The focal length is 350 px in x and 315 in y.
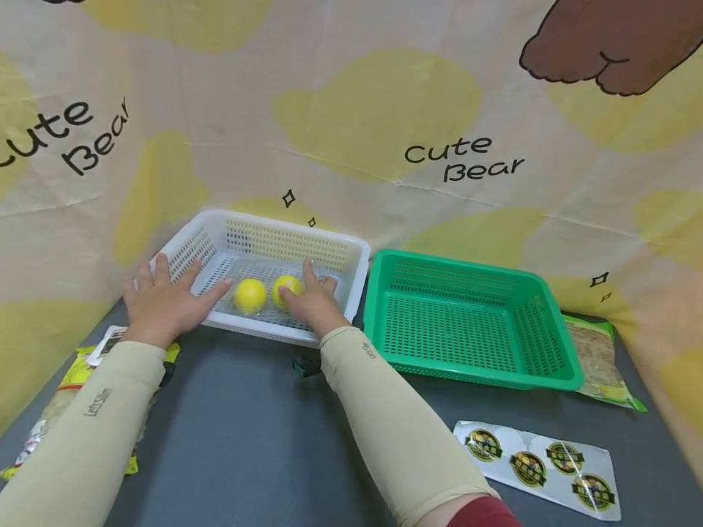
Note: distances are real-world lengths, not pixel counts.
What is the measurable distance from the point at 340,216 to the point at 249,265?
23.5 centimetres

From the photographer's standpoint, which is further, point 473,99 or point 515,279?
point 515,279

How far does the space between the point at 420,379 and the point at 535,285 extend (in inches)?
12.53

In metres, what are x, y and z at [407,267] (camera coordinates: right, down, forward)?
(0.114, 0.010, 0.696)

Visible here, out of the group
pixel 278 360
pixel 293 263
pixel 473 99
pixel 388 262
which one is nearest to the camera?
pixel 473 99

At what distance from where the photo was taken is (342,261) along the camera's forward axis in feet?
2.40

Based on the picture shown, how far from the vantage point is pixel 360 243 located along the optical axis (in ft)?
2.29

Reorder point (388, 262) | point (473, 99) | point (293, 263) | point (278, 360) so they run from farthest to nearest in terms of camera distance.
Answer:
point (293, 263) > point (388, 262) > point (278, 360) > point (473, 99)

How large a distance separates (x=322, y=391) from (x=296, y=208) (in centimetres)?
37.8

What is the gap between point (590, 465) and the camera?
0.51 meters

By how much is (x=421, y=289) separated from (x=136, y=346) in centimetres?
51.1

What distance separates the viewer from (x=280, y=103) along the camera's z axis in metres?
0.53

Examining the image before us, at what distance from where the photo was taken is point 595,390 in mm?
599

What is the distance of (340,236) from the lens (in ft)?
2.31

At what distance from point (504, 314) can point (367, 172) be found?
0.44 metres

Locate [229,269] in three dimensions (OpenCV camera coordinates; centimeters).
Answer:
(-25.4, 1.4, 73.4)

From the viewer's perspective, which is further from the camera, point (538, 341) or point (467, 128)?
point (538, 341)

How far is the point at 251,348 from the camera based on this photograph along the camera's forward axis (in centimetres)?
64.1

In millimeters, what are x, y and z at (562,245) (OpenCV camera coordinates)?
(399, -38, 638)

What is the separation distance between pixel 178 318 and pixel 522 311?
0.63 meters

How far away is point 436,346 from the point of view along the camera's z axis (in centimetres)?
65.6

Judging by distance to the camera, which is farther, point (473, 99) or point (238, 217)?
point (238, 217)

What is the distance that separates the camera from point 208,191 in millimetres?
669
